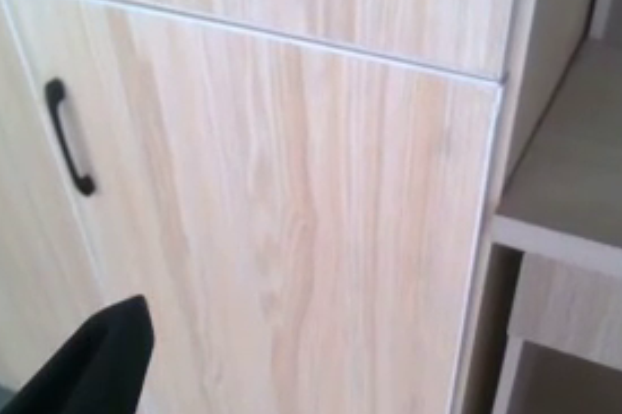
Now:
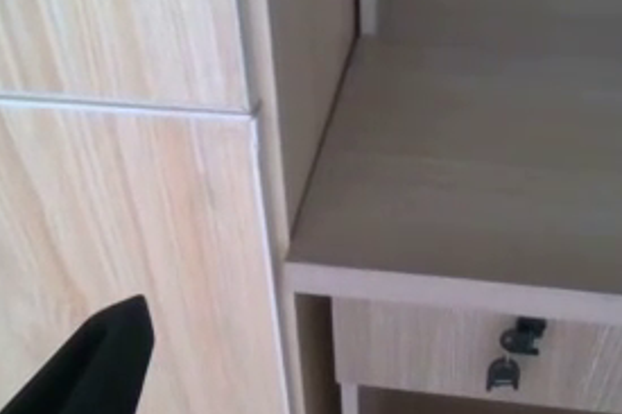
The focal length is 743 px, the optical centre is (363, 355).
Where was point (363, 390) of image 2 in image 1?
[527, 347]
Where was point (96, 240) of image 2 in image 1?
[341, 169]
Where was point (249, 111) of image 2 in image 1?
[499, 80]
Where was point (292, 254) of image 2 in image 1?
[500, 209]
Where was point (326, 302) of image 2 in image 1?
[518, 256]
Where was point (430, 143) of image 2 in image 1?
out of view
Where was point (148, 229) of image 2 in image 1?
[387, 167]
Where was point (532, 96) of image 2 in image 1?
out of view
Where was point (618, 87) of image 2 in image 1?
out of view
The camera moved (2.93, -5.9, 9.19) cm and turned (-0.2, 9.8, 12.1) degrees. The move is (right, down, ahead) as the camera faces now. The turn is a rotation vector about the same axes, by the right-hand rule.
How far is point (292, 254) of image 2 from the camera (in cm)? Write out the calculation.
Same point in image 1: (500, 209)
Lens distortion: small
Without the rotation = (500, 209) rotated by (0.2, -9.8, -12.1) degrees = (339, 196)
Parallax in y = 196 - 254 = -58 px
Pixels from centre = 196 - 355 = -159 px
Depth = (focal length · move down - pixels from centre · move ahead) / parallax = (743 · (-5.9) - (-159) · 9.19) / (-58) = (-4383.7 - (-1461.21)) / (-58) = -2922.49 / (-58) = 50.4 cm
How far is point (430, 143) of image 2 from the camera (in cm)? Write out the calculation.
Same point in image 1: out of view, so can't triangulate
Estimated depth ≈ 57.7 cm
